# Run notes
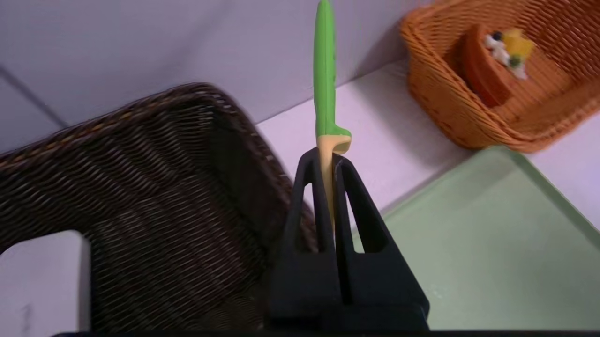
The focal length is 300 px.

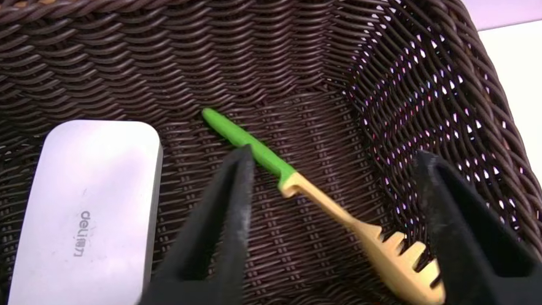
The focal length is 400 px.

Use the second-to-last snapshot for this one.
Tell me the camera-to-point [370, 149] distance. about 36.2 centimetres
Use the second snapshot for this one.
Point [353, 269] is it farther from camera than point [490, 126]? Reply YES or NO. YES
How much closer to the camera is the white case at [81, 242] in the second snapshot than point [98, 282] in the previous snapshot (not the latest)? 6.2 centimetres
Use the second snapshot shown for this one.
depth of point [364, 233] about 21.1 centimetres
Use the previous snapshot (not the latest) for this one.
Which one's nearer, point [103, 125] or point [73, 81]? point [73, 81]
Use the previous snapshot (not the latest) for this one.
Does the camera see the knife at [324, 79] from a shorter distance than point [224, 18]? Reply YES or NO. YES
